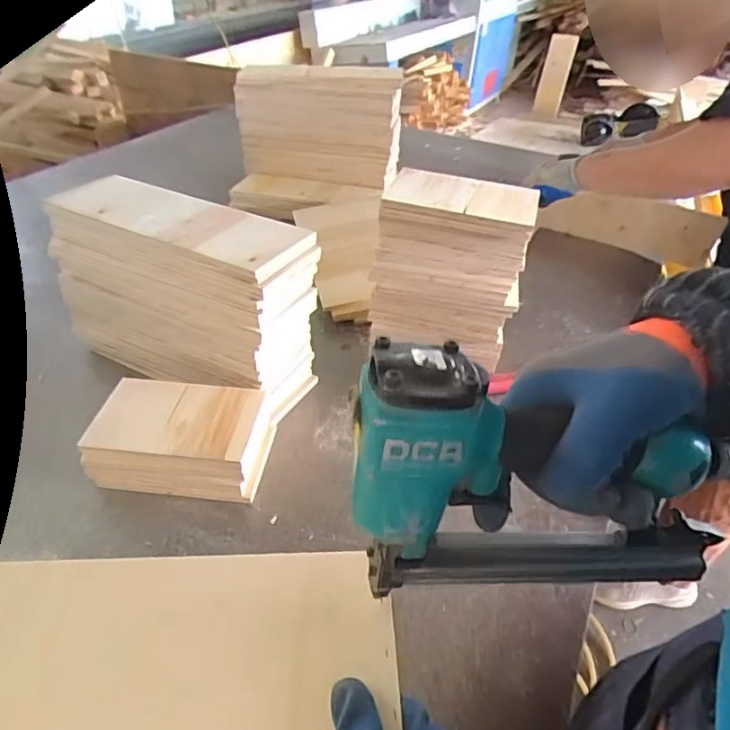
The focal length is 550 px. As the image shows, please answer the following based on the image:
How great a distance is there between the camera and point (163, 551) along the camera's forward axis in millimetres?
602

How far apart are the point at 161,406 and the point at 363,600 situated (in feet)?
1.32

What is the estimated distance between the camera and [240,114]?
1.23 meters

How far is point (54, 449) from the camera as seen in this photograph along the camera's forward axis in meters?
0.70

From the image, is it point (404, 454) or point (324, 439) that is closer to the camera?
point (404, 454)

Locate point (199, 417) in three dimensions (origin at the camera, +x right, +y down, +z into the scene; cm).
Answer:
(-19.4, 6.1, 63.7)

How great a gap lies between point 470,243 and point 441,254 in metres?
0.04

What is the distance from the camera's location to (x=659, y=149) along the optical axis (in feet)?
2.71

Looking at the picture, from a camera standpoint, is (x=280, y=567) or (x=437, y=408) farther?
(x=280, y=567)

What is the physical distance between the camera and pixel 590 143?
176.2cm

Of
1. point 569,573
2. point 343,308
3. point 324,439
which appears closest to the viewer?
point 569,573

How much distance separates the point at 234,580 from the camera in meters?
0.36

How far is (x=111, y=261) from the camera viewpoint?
0.71 meters

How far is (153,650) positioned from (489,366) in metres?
0.59

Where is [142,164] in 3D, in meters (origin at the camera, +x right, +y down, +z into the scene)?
(-0.674, -0.606, 1.655)

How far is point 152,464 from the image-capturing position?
0.61 meters

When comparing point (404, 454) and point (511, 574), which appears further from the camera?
point (511, 574)

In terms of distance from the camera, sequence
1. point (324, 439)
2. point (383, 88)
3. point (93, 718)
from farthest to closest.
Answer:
1. point (383, 88)
2. point (324, 439)
3. point (93, 718)

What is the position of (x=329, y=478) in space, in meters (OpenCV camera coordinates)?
(-0.043, 0.136, 0.654)

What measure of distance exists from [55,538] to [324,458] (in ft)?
1.04

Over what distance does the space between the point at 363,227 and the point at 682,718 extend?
926 millimetres

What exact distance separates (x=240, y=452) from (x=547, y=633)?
36.5cm

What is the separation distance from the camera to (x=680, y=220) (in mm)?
1125
